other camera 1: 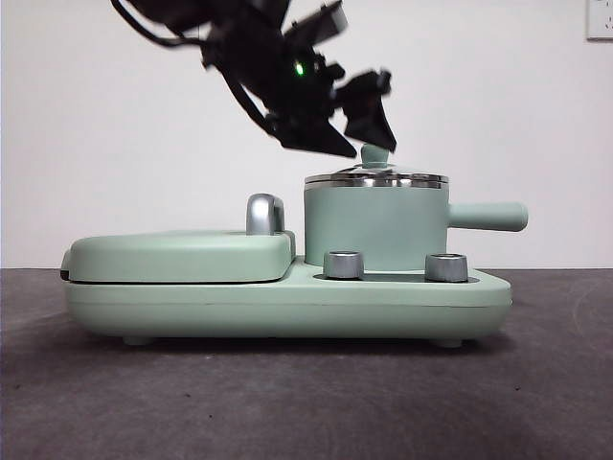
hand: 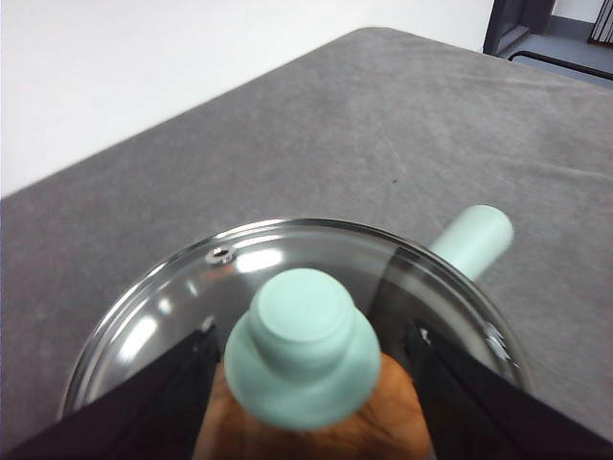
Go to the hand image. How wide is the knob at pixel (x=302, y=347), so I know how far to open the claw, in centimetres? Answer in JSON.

{"answer_cm": 4}

